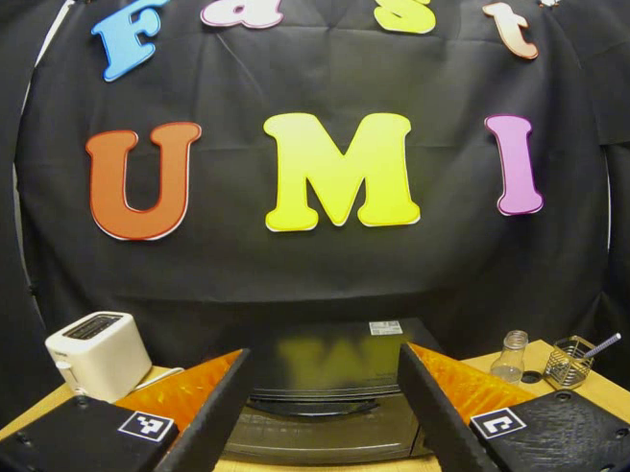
**What's the distance to pixel <144, 345> from the camera position? No need to be exact.**
609 millimetres

**I need to know which of the black electric oven at <322, 407> and the white toaster at <99, 352> is farther from the camera.**
The white toaster

**Measure the straight-line distance from pixel <399, 173> to the white toaster at <99, 352>. No need to be exact.**
725 millimetres

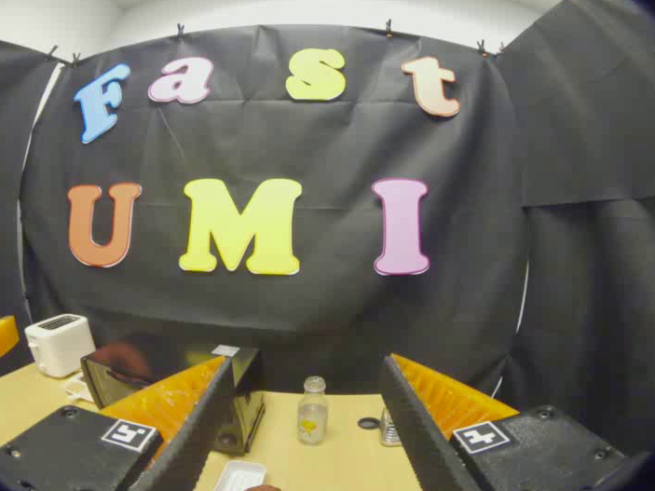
**What's the distance to the oven at <131, 375> from the camera position? No need to be exact.**
425 millimetres

**Measure the straight-line distance from the oven at <131, 375> to pixel <108, 156>. No need to be exact.**
829 millimetres

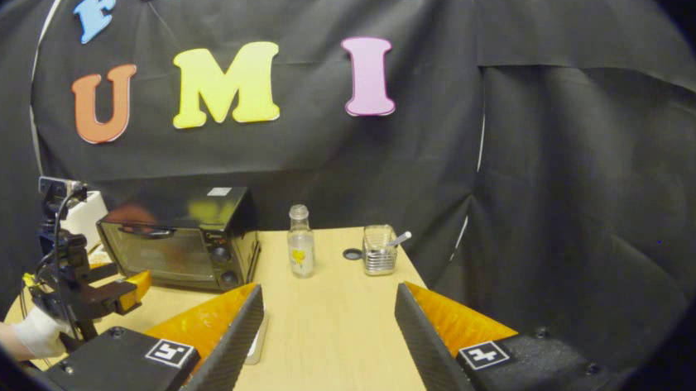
**What's the distance to the oven at <180, 239> from the camera position? No need to be exact.**
451 millimetres

**Measure the straight-line distance from pixel <199, 36> to the oven at <180, 239>. No need to be exact.**
742 millimetres

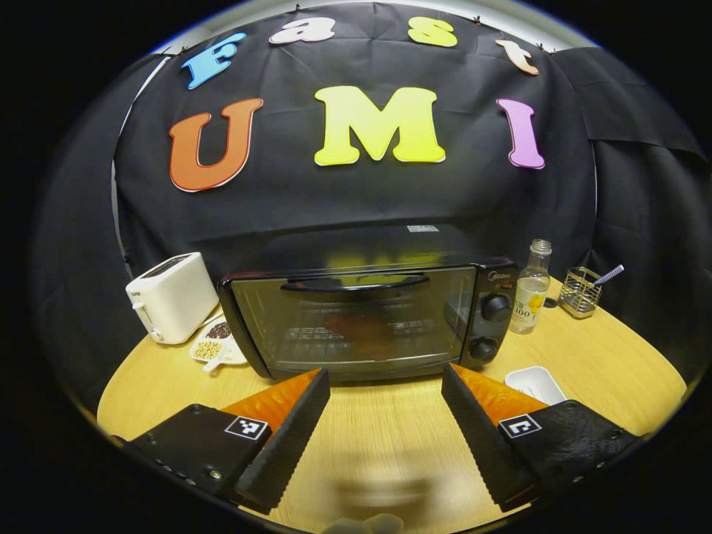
**What's the distance to the utensil at <580, 291> from the camera position? No need to be exact.**
325 millimetres

**Measure the straight-line distance from the white tray at <535, 383> to pixel <409, 421>. No need to be exact.**
171 millimetres

